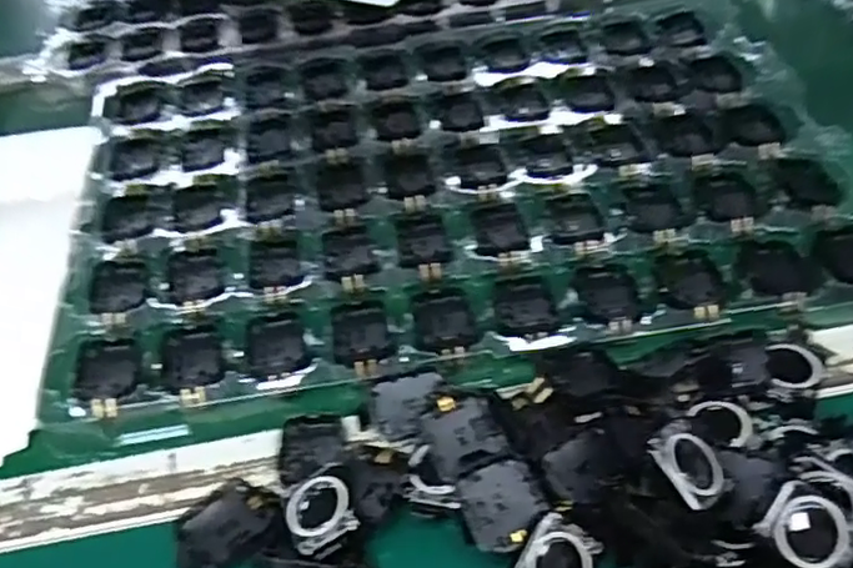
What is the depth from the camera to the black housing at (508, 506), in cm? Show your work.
Edge pixels: (476, 469), (517, 549)
Physical size parallel to the image plane ≈ 3.9 cm
Size in the image = √((517 - 476)² + (549 - 469)²) = 90 px
Focal length ≈ 740 px
Distance = focal length × physical size / size in the image = 740 × 3.9 / 90 = 32.1 cm
